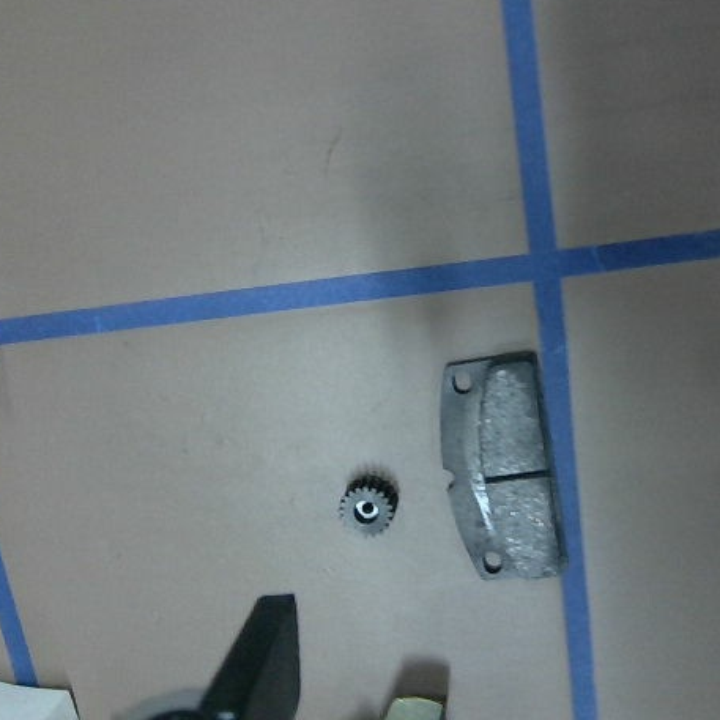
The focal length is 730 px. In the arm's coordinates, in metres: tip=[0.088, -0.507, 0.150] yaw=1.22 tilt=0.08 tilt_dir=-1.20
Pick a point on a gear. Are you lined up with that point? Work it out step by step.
Gear: pixel (369, 503)
Spot straight below the gripper: (512, 450)
Error right in the picture ≈ -0.057 m
Error up in the picture ≈ -0.024 m
Picture right, in the arm's axes = (cos(yaw), sin(yaw)) = (cos(1.22), sin(1.22)) = (0.344, 0.939)
Picture up, in the arm's axes = (-sin(yaw), cos(yaw)) = (-0.939, 0.344)
Move = error right × picture right + error up × picture up = -0.057 × (0.344, 0.939) + (-0.024) × (-0.939, 0.344) = (0.003, -0.062) m
Goal = tip + move = (0.088, -0.507) + (0.003, -0.062) = (0.091, -0.569) m
Distance to move = √(0.003² + (-0.062)²) = 0.062 m
Lined up (within 0.02 m)? 0.062 ≥ 0.02, so no
